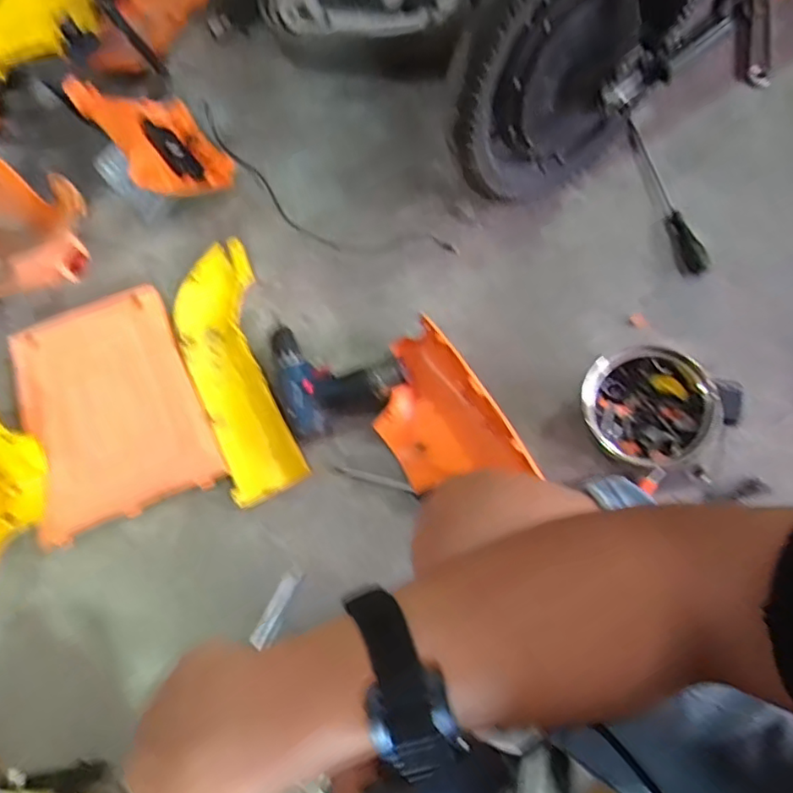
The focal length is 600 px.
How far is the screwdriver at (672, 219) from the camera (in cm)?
97.8
